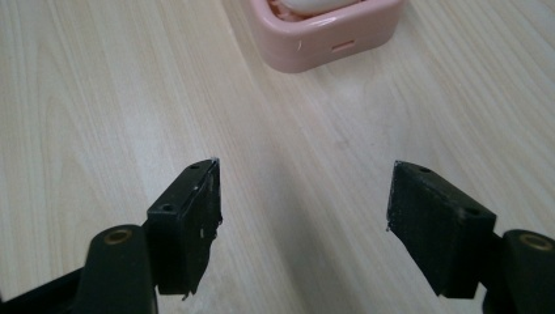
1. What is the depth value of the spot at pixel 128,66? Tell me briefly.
Close to 17.8 cm.
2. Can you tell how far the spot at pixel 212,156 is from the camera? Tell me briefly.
Depth: 16.0 cm.
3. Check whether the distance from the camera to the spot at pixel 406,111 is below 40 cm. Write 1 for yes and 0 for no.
1
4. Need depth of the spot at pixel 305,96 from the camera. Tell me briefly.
The camera is 16.6 cm from the spot at pixel 305,96.
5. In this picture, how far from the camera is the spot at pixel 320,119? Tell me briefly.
The camera is 16.2 cm from the spot at pixel 320,119.
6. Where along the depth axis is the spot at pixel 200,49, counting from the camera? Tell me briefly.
Roughly 17.9 cm.
